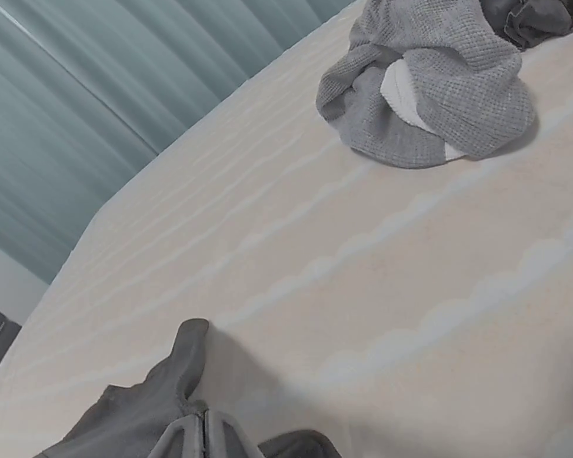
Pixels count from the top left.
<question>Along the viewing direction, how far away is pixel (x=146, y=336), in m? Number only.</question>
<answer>0.275</answer>
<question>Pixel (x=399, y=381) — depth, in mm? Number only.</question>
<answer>135</answer>
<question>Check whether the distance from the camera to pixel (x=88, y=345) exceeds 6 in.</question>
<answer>Yes.</answer>
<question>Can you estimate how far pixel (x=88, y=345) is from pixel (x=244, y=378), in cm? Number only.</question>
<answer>30.1</answer>
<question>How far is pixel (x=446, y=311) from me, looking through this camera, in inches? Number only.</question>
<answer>5.8</answer>
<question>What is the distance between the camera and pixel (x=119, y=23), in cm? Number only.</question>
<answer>107.5</answer>
